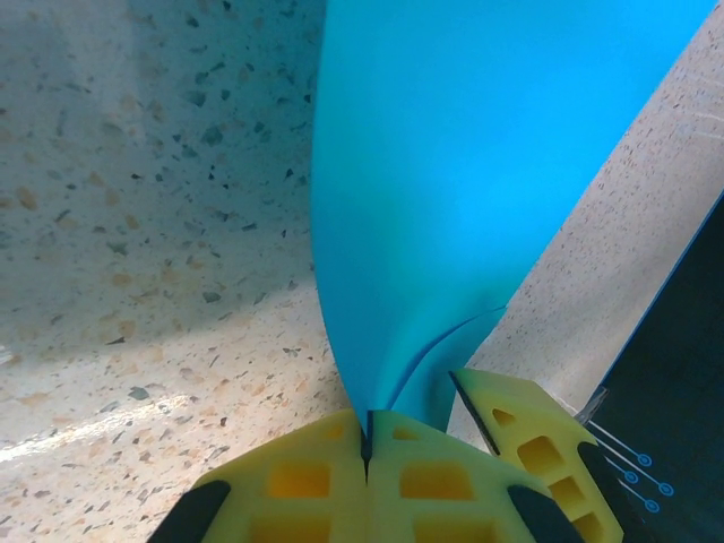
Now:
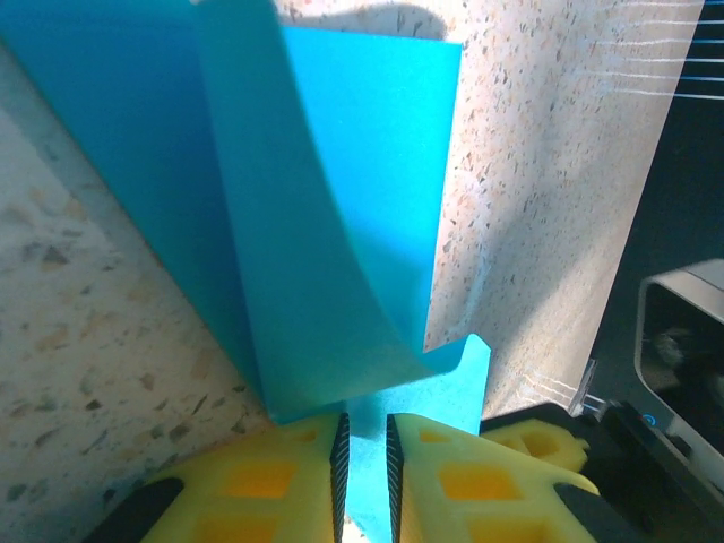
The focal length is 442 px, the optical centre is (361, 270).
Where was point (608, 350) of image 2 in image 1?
[622, 381]
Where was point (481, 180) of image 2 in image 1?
hidden
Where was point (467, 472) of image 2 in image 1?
on the gripper
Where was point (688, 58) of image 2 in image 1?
out of view
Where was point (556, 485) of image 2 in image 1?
on the gripper
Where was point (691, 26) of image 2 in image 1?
out of view
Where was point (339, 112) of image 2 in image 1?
out of view
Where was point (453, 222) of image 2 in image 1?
hidden
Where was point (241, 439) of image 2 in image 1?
on the gripper
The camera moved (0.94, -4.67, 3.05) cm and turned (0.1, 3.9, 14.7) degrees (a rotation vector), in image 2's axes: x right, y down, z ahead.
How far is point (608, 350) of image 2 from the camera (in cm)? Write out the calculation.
Same point in image 1: (622, 381)
Lens distortion: small
Without the rotation = (622, 381) rotated by (-0.1, -3.9, -14.7) degrees = (602, 314)
Disparity in y = 314 - 350 = -36 px
Pixels from centre = 314 - 270 = 44 px
Depth = (focal length * move down - pixels from centre * move ahead) / disparity = (442 * (-4.67) - 44 * 3.05) / (-36) = (-2064.14 - 134.2) / (-36) = -2198.34 / (-36) = 61.1 cm
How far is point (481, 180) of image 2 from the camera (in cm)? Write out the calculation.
Same point in image 1: hidden, so can't triangulate
Depth: about 12.9 cm
